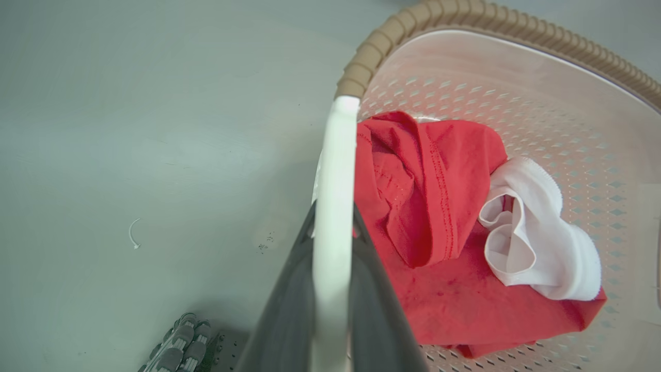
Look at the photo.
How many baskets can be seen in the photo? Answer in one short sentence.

There is one basket.

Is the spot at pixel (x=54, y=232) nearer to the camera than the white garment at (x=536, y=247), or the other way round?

white garment at (x=536, y=247)

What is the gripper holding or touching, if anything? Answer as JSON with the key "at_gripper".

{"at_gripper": "the smooth white part of the basket's handle"}

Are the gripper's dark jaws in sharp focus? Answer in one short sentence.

No, the dark jaws look blurry.

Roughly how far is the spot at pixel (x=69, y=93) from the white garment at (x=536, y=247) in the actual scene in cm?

51.1

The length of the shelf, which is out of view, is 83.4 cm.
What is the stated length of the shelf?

83.4 cm

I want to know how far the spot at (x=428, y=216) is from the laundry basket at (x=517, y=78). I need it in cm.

10.8

